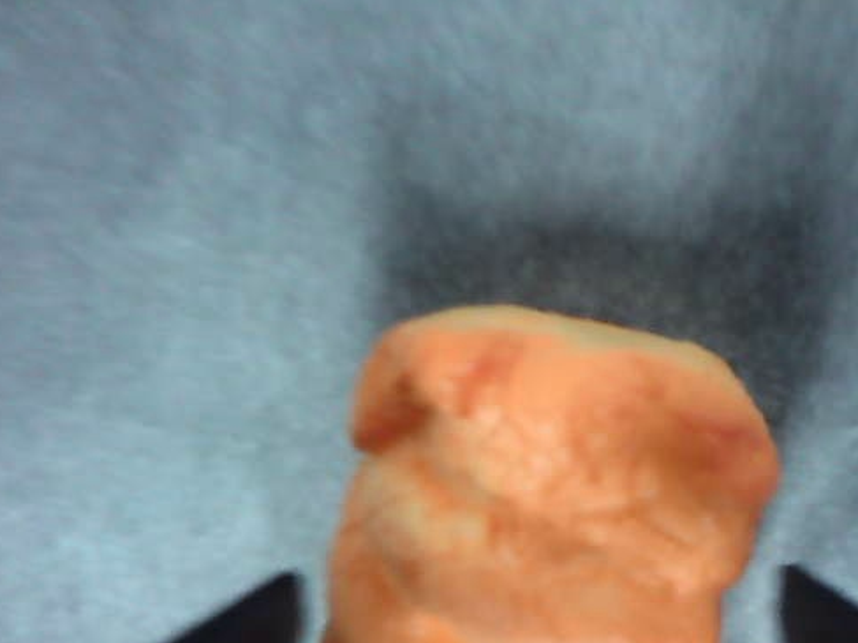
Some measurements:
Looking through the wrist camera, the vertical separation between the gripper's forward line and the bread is 2 cm up.
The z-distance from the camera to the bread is 9 cm.
